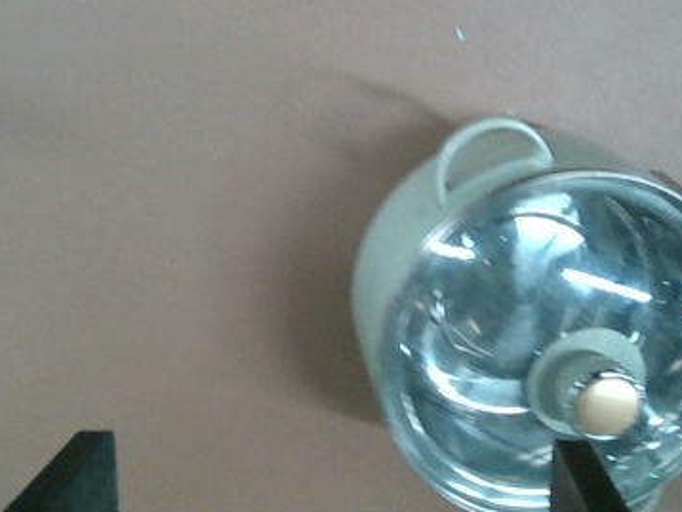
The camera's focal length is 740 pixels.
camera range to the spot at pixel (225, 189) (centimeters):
54
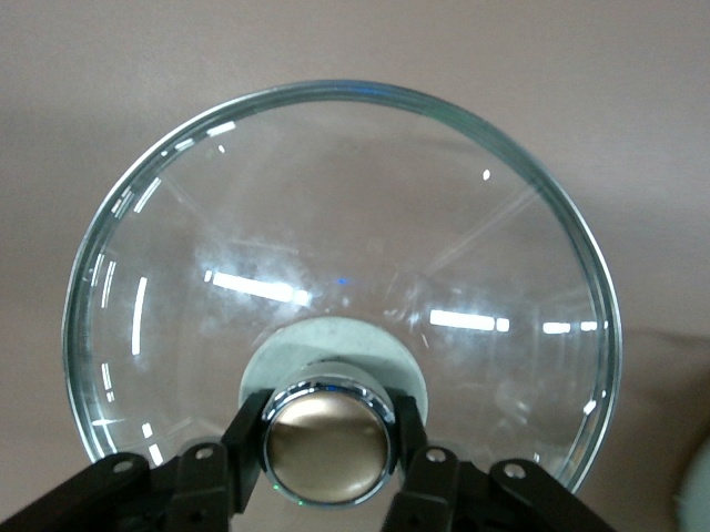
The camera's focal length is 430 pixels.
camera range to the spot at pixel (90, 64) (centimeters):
29
